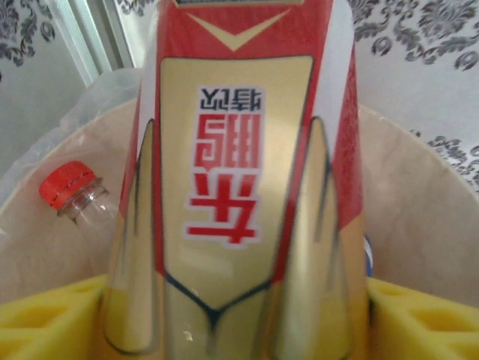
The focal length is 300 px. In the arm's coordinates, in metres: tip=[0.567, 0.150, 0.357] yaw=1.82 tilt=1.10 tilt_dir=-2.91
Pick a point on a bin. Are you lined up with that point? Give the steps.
Bin: pixel (423, 195)
Where the gripper would land if lowered straight down: (237, 290)
Offset right in the picture ≈ 0.119 m
Offset up in the picture ≈ 0.075 m
Picture right, in the arm's axes = (cos(yaw), sin(yaw)) = (cos(1.82), sin(1.82)) = (-0.247, 0.969)
Picture up, in the arm's axes = (-sin(yaw), cos(yaw)) = (-0.969, -0.247)
Move = offset right × picture right + offset up × picture up = 0.119 × (-0.247, 0.969) + 0.075 × (-0.969, -0.247) = (-0.102, 0.097) m
Goal = tip + move = (0.567, 0.150) + (-0.102, 0.097) = (0.465, 0.247) m
Length of the move = √((-0.102)² + 0.097²) = 0.141 m
Lined up (within 0.02 m)? 0.141 ≥ 0.02, so no
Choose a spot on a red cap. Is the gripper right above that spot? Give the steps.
Red cap: pixel (71, 187)
Where the gripper would land if lowered straight down: (237, 290)
Offset right in the picture ≈ -0.094 m
Offset up in the picture ≈ 0.069 m
Picture right, in the arm's axes = (cos(yaw), sin(yaw)) = (cos(1.82), sin(1.82)) = (-0.247, 0.969)
Picture up, in the arm's axes = (-sin(yaw), cos(yaw)) = (-0.969, -0.247)
Move = offset right × picture right + offset up × picture up = -0.094 × (-0.247, 0.969) + 0.069 × (-0.969, -0.247) = (-0.044, -0.108) m
Goal = tip + move = (0.567, 0.150) + (-0.044, -0.108) = (0.523, 0.042) m
Length of the move = √((-0.044)² + (-0.108)²) = 0.117 m
Lined up (within 0.02 m)? 0.117 ≥ 0.02, so no
